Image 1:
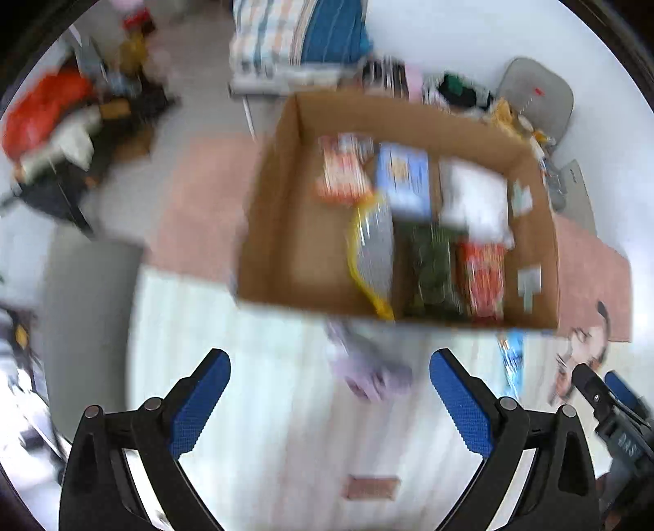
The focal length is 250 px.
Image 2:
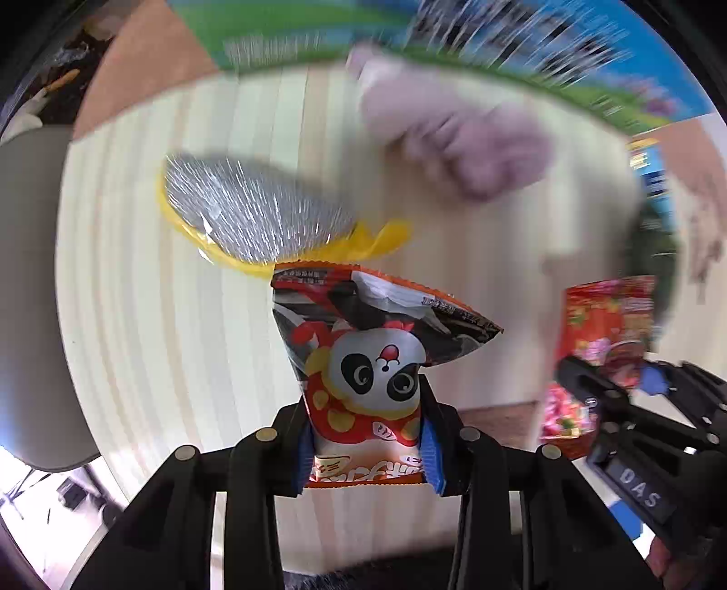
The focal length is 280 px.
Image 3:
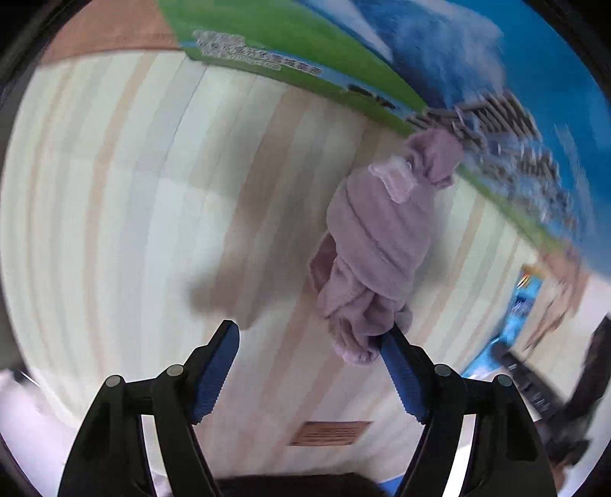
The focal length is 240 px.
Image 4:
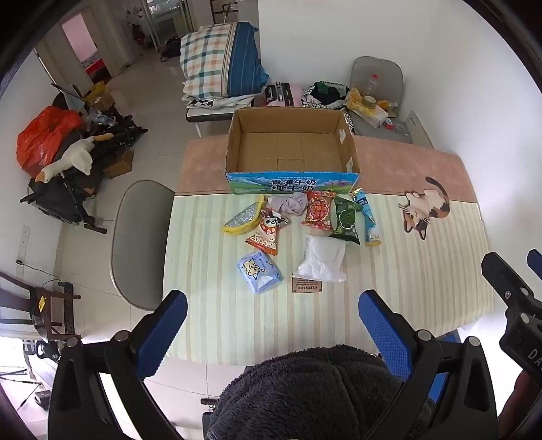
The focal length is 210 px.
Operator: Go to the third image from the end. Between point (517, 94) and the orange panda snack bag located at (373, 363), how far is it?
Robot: 177 millimeters
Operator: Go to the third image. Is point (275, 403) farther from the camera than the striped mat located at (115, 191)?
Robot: Yes
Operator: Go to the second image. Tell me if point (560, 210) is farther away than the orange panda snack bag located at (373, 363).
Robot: Yes
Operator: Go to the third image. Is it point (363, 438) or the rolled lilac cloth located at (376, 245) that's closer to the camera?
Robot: The rolled lilac cloth located at (376, 245)
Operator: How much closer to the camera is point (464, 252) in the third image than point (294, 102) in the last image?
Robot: 873 millimeters
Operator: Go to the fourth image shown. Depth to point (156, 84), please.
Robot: 2001 millimeters
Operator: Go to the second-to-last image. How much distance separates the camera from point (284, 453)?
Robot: 166 millimeters
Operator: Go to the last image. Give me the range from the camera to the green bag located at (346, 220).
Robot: 494 millimeters
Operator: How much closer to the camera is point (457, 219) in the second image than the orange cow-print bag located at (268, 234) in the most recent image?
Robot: 374 millimeters
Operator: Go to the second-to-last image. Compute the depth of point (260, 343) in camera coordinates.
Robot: 124 millimeters
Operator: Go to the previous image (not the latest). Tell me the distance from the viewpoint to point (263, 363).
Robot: 128 millimeters
